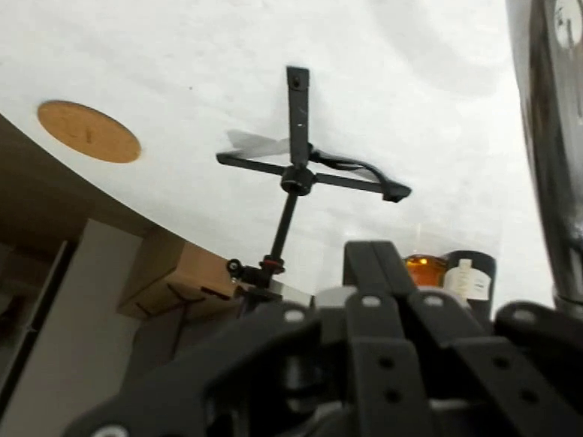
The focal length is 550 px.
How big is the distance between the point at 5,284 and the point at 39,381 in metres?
1.406

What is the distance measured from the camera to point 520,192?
768 mm

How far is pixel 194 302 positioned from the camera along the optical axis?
10.132 ft

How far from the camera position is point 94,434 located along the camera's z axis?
0.085 meters

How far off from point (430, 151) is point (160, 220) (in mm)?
724

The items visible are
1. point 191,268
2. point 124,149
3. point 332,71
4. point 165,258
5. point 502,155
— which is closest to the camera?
point 332,71

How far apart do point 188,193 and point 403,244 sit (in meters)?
0.418

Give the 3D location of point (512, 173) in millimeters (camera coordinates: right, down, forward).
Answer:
(286, -58, 730)

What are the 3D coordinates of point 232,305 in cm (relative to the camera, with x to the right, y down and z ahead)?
(-32.2, 47.1, 298.2)

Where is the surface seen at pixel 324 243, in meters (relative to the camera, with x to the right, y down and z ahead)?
(0.066, 0.051, 1.127)

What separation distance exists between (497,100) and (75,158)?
30.85 inches

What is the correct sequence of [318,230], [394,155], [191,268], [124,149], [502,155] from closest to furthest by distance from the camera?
[502,155]
[394,155]
[124,149]
[318,230]
[191,268]

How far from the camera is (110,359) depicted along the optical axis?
12.129ft

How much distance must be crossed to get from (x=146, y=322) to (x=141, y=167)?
282.1 cm

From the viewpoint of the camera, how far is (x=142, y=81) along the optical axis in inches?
29.12

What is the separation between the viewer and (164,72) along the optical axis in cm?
70.8

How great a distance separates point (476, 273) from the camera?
3.145ft

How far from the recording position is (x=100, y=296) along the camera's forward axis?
3.805 m

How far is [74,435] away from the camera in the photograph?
0.085 meters

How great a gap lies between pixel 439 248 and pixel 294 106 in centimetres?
46.7

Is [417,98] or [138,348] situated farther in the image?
[138,348]

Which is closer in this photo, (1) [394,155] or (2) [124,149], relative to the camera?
(1) [394,155]
